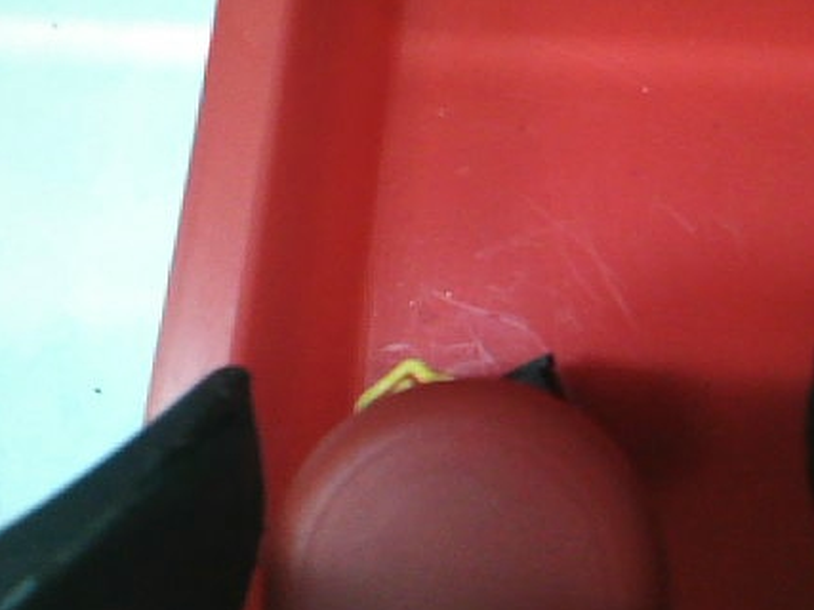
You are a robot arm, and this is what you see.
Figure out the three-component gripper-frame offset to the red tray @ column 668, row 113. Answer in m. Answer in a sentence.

Using the gripper's own axes, the move from the fingertips to the red tray is 0.023 m right, 0.020 m up and 0.070 m forward.

